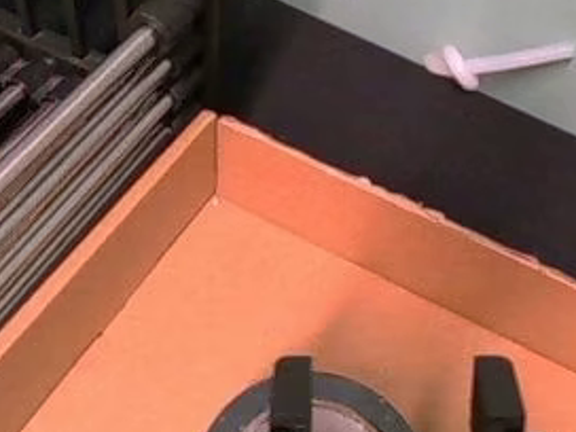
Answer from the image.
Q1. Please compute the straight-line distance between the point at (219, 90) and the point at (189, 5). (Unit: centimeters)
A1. 4.0 cm

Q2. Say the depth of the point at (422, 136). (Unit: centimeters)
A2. 33.2 cm

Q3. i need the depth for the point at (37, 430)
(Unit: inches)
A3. 9.8 in

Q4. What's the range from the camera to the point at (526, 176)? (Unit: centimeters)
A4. 32.2 cm

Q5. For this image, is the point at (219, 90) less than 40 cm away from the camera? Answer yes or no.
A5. yes

